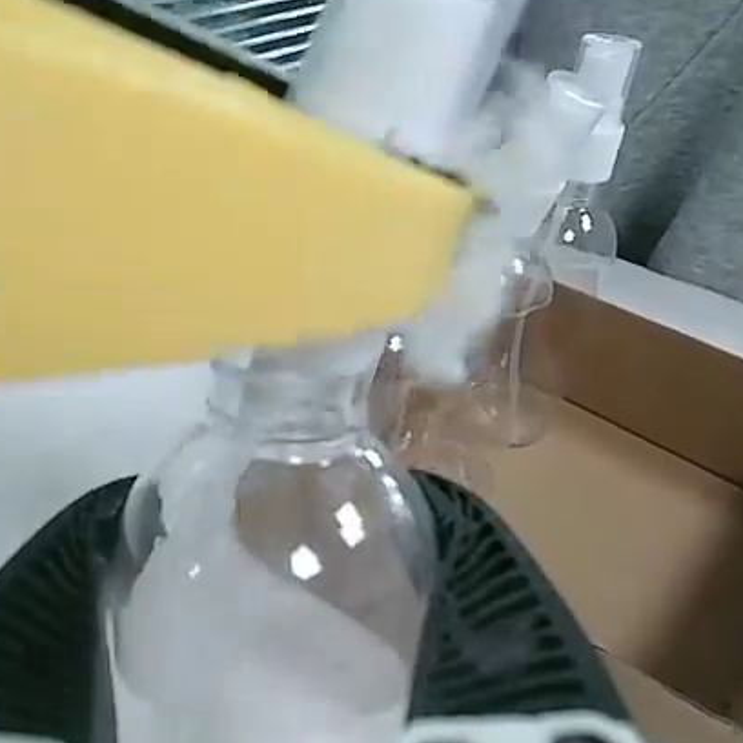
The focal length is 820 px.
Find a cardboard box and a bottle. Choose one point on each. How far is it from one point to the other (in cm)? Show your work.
Cardboard box: pixel (681, 496), depth ~ 30.0 cm
Bottle: pixel (270, 581), depth ~ 10.1 cm
Offset in the image plane ~ 14.7 cm
Depth offset = 30.0 - 10.1 = 19.9 cm
Distance = sqrt(offset in the image plane**2 + depth offset**2) = sqrt(14.7**2 + 19.9**2) = 24.7 cm
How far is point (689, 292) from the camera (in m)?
0.419
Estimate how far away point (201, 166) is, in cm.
6.0
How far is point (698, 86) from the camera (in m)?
0.393
